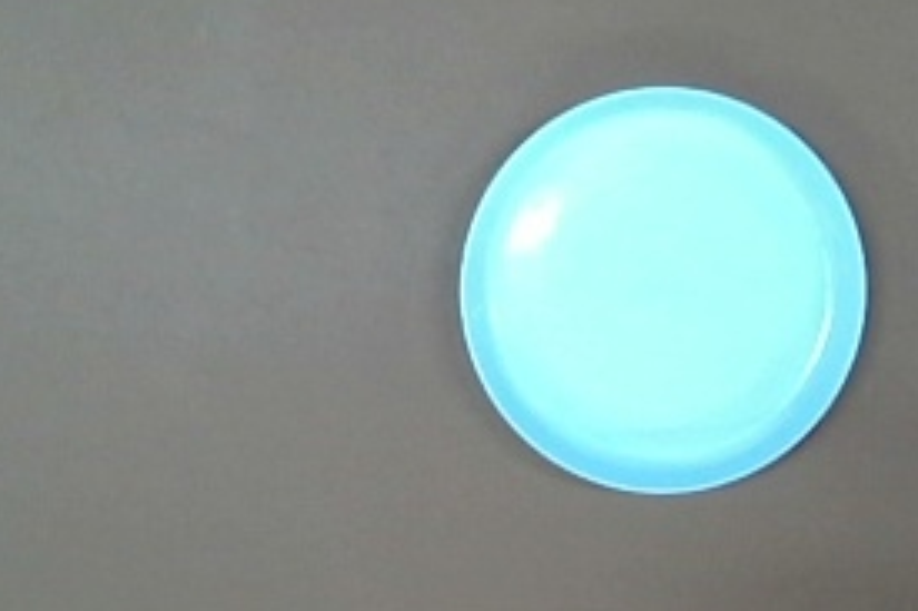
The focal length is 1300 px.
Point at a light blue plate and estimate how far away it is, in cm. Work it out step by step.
Pixel: (665, 285)
Opposite edges: (462, 290), (866, 290)
Apparent size = 866 - 462 = 404 px
Actual size: about 18.6 cm
Depth = focal length * actual size / apparent size = 1300 * 18.6 / 404 = 59.9 cm
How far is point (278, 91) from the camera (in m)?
0.61
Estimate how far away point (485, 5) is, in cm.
60.0
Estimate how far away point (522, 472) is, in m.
0.62
